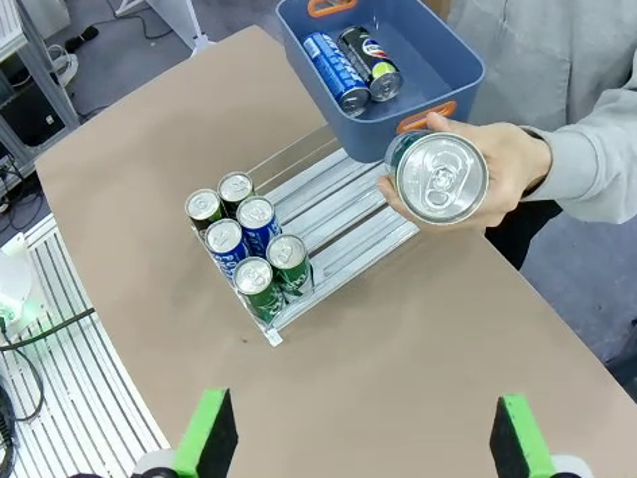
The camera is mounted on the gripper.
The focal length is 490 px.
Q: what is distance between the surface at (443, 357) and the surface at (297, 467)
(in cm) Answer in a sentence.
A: It comes to 26.8cm.
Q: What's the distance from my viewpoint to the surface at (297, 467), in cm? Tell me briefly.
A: Close to 63.3cm.
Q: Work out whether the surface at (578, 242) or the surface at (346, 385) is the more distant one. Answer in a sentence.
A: The surface at (578, 242) is more distant.
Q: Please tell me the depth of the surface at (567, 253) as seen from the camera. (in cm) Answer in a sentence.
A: I'd say 170.7cm.
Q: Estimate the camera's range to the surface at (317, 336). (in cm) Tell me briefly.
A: Roughly 71.7cm.
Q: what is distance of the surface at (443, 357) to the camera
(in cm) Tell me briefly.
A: Looks like 68.6cm.
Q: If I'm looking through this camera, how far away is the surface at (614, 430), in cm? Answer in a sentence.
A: It's 60.5cm away.
